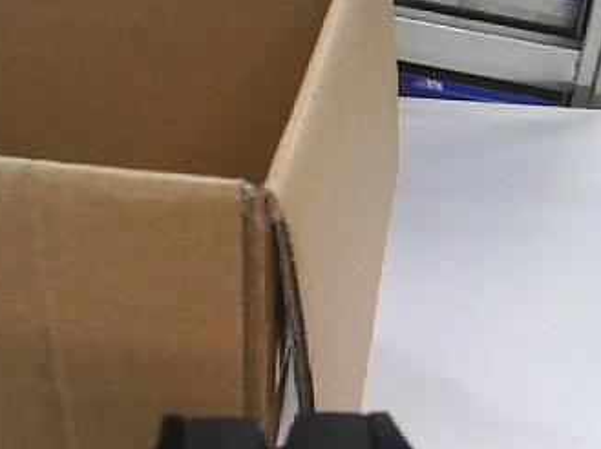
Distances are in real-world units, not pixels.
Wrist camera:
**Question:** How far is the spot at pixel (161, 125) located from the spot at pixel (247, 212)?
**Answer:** 30.1 cm

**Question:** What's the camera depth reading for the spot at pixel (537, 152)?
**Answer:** 73.2 cm

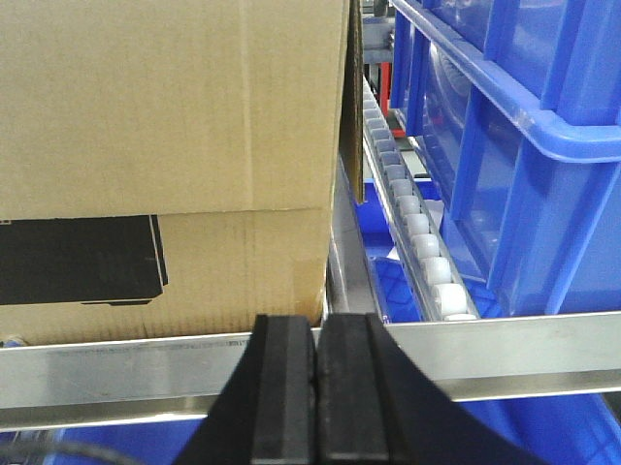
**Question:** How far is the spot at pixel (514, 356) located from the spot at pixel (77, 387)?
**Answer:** 32.0 cm

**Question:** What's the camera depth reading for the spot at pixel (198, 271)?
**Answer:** 30.6 cm

